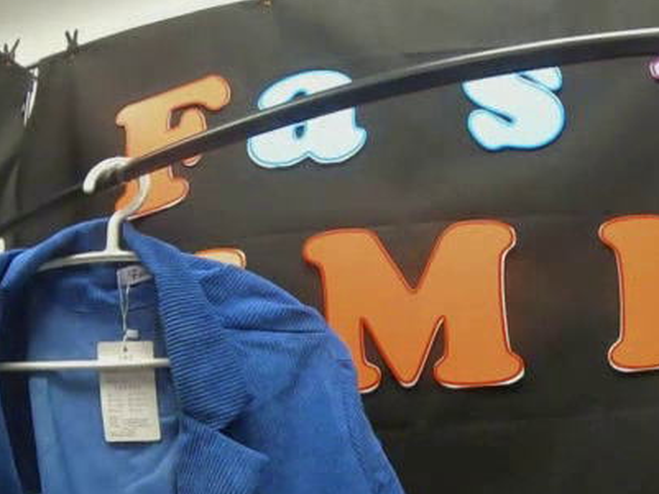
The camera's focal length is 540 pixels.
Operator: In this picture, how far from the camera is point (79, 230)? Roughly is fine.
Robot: Point (79, 230) sits about 43 cm away.
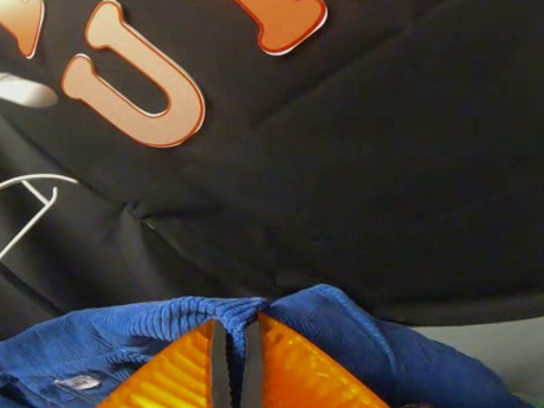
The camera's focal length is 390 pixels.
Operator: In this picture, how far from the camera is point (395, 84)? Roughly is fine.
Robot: Point (395, 84) sits about 52 cm away.
